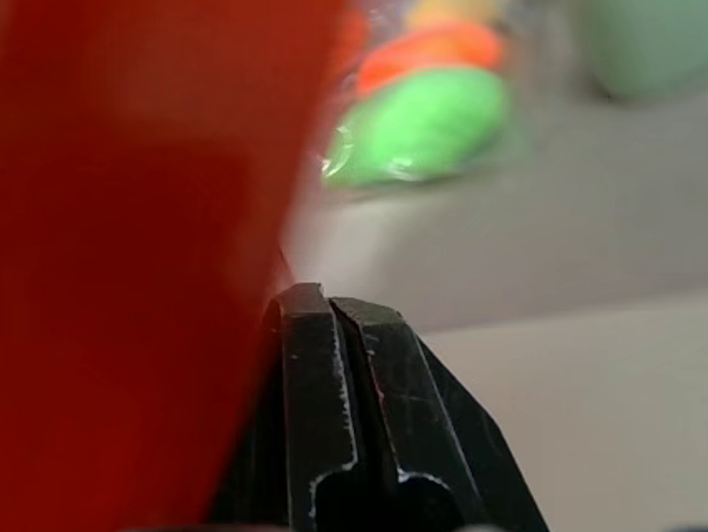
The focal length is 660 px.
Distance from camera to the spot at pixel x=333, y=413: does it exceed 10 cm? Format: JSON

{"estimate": false}

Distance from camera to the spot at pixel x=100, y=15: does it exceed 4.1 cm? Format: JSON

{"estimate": true}

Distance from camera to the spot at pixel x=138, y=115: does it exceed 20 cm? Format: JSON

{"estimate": false}

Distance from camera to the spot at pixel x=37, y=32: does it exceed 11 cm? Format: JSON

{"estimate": false}

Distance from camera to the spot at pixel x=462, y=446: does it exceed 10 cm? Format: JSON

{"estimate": false}

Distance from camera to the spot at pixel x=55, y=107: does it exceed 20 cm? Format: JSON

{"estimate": false}

